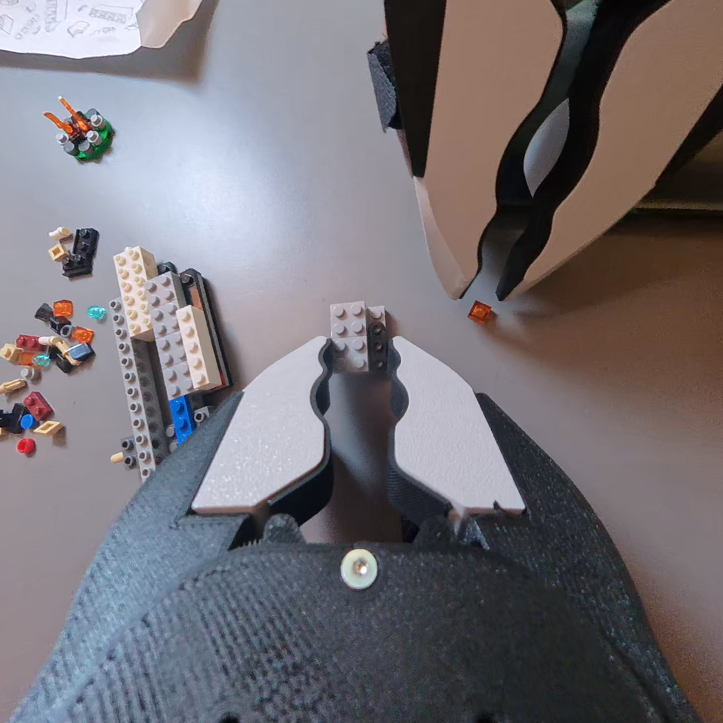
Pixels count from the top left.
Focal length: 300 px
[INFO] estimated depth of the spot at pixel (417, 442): 0.08 m
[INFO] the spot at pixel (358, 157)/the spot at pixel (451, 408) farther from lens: the spot at pixel (358, 157)
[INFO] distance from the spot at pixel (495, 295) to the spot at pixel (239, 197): 0.15 m
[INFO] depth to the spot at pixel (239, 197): 0.17 m
